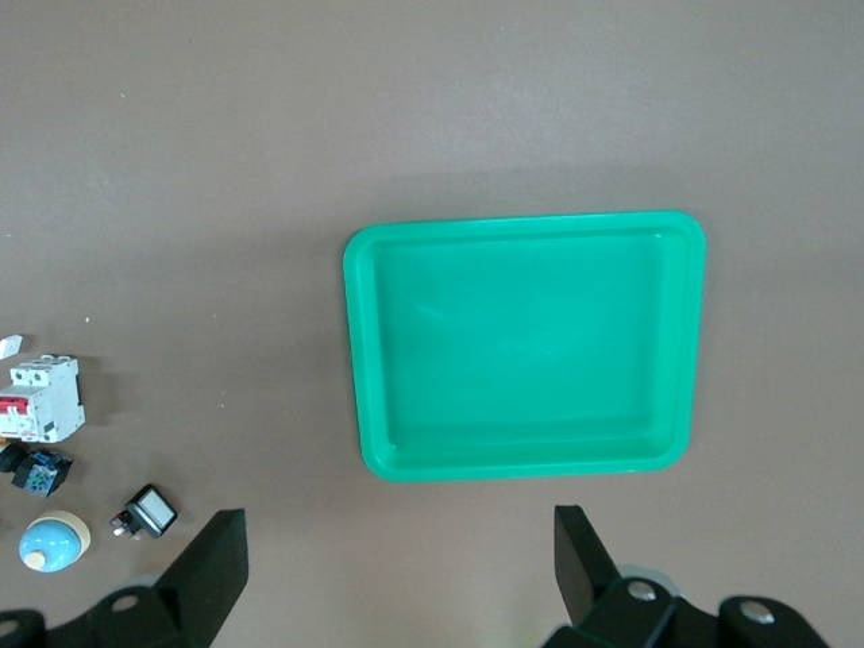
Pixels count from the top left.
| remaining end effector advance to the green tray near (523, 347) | 36.8 cm. |
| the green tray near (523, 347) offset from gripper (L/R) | 10.3 cm to the right. |
